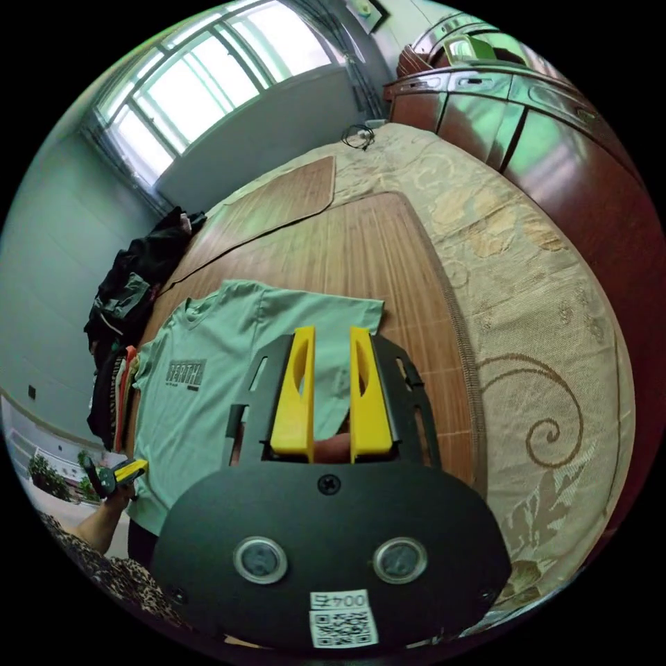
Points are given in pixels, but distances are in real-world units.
Operator: How far is the spot at pixel [432, 195] to the spot at pixel [500, 422]?
Robot: 41 centimetres
Operator: Distance of the spot at pixel [500, 422] from the lens?
Robot: 14 centimetres
Operator: depth from camera for the spot at pixel [432, 195]
Robot: 30 centimetres
